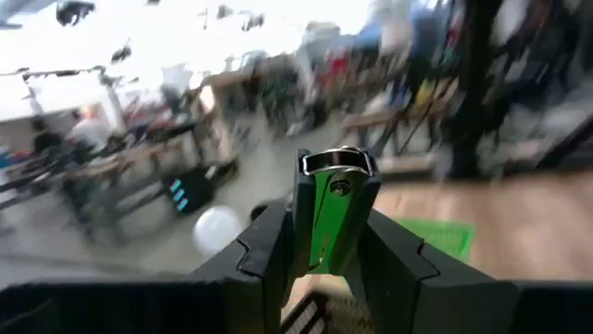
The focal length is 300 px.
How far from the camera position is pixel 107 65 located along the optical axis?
3.655 metres

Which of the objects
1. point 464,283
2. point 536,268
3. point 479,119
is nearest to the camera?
point 464,283

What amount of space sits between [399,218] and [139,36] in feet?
13.970

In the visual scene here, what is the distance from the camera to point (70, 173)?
11.582ft

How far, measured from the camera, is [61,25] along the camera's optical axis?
3438 mm

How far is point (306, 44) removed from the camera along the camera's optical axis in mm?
3836

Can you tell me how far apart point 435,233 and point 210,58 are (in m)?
4.282

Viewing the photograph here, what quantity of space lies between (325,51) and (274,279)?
4.017 m

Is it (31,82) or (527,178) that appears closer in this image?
(527,178)

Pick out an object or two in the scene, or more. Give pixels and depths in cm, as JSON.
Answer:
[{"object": "stapler remover", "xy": [331, 209], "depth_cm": 7.9}]

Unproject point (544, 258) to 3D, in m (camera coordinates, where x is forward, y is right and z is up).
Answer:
(0.389, 0.323, -0.116)

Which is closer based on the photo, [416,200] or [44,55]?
[416,200]

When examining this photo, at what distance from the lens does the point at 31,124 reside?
131.55 inches

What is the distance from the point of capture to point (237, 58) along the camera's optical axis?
417.0 cm

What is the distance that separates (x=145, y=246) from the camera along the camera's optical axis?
3.296 metres

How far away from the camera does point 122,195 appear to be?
3794 millimetres

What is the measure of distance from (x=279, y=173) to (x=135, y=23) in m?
2.617

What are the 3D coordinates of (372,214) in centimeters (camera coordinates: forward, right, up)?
(9.3, 2.3, -1.4)
